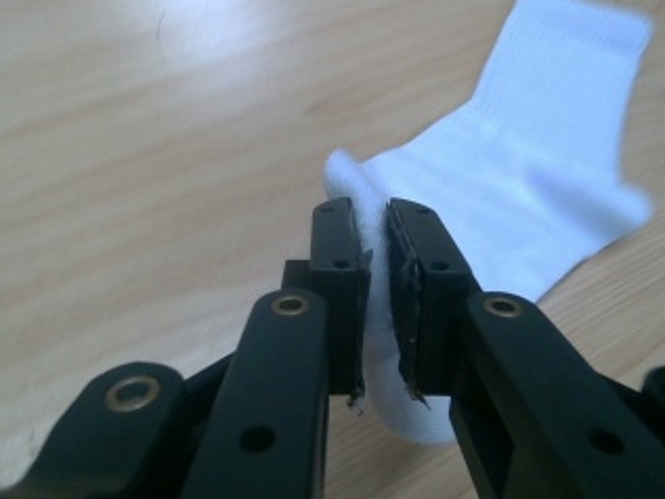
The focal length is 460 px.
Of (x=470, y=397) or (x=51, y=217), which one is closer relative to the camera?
(x=470, y=397)

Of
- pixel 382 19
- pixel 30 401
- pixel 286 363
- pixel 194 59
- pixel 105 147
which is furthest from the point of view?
pixel 382 19

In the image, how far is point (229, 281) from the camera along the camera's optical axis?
16.9cm

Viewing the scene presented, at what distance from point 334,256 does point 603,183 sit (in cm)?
15.9

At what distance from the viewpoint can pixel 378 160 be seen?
19.5cm

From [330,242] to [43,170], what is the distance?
0.149 meters

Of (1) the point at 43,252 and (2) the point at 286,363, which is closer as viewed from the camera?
(2) the point at 286,363

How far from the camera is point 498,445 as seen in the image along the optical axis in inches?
2.78

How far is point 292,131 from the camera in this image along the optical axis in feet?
0.657

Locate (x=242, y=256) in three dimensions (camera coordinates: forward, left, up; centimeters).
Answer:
(17.3, 3.4, -0.3)

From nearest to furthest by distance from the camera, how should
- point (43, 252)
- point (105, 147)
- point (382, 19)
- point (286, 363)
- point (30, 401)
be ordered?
point (286, 363)
point (30, 401)
point (43, 252)
point (105, 147)
point (382, 19)

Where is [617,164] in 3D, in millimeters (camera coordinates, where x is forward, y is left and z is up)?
(205, -131, 39)

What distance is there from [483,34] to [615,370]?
17.4 cm

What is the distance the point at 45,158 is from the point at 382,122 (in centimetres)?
14.3

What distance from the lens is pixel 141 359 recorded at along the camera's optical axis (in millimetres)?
155

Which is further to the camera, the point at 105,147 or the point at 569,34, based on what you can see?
the point at 569,34

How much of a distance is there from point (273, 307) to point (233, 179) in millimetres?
121

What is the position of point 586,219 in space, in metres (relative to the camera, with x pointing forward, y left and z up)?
(0.186, -0.105, 0.013)

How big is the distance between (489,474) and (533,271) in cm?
12.4

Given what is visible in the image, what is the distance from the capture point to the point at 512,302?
77mm

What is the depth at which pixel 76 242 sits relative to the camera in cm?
17.1

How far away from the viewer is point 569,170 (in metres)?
0.195

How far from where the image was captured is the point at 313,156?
0.641 ft
